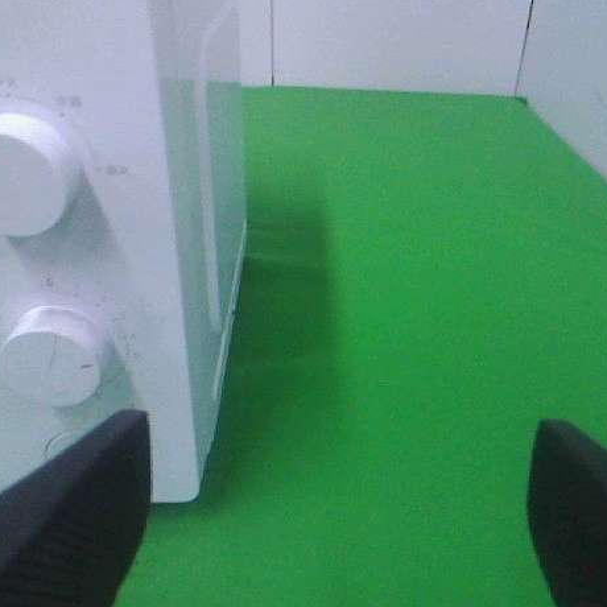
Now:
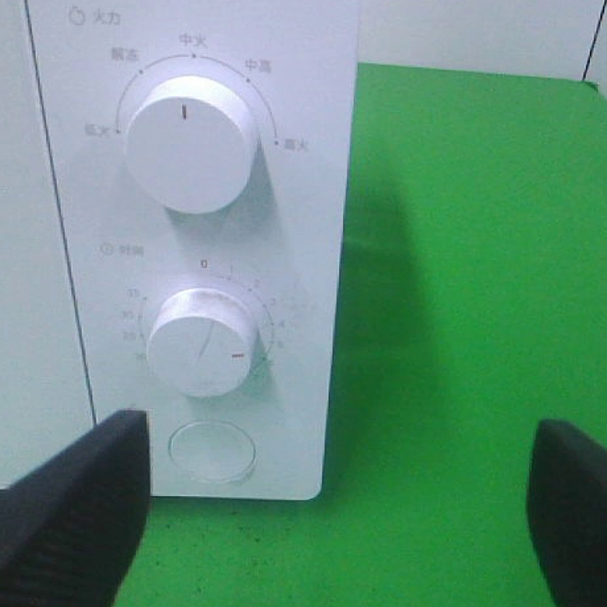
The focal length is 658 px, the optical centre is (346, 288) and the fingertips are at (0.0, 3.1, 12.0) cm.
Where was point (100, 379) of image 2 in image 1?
out of view
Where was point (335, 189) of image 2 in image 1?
[163, 209]
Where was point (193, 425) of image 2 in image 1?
[66, 434]
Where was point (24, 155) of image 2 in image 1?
out of view
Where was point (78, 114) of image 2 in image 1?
out of view
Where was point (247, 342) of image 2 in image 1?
[94, 353]
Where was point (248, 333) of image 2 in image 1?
[95, 345]
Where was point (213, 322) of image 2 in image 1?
[57, 336]
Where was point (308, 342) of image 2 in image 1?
[161, 352]
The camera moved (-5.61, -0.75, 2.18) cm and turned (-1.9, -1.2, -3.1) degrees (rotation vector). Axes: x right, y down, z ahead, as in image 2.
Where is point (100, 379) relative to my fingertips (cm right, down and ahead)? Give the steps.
Match in image 1: out of view, so can't triangulate
Depth by eye ≈ 25.7 cm
Right of the camera = (x − centre x) × depth ÷ focal length = (100 − 346) × 25.7 ÷ 658 = -9.6 cm
Down from the camera = (y − centre y) × depth ÷ focal length = (379 − 288) × 25.7 ÷ 658 = 3.6 cm
Offset = (right, down, depth) − fingertips = (-9.6, 3.6, 25.7) − (0.0, 3.1, 12.0) = (-9.6, 0.5, 13.7) cm
Between the fingers? no
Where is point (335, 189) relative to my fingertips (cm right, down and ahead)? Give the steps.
Match in image 1: (163, 209)
Lens distortion: small
Without the rotation = (163, 209) rotated by (1.9, 1.2, 3.1) degrees = (182, 178)
Disparity in x = 182 − 335 = -153 px
Pixels from centre = 182 − 346 = -164 px
Depth = (focal length × move right − pixels from centre × move ahead) ÷ disparity = (658 × (-5.61) − (-164) × 2.18) ÷ (-153) = (-3691.38 − (-357.52)) ÷ (-153) = -3333.86 ÷ (-153) = 21.8 cm
Right of the camera = (x − centre x) × depth ÷ focal length = (335 − 346) × 21.8 ÷ 658 = -0.4 cm
Down from the camera = (y − centre y) × depth ÷ focal length = (189 − 288) × 21.8 ÷ 658 = -3.3 cm
Offset = (right, down, depth) − fingertips = (-0.4, -3.3, 21.8) − (0.0, 3.1, 12.0) = (-0.4, -6.4, 9.8) cm
Between the fingers? no
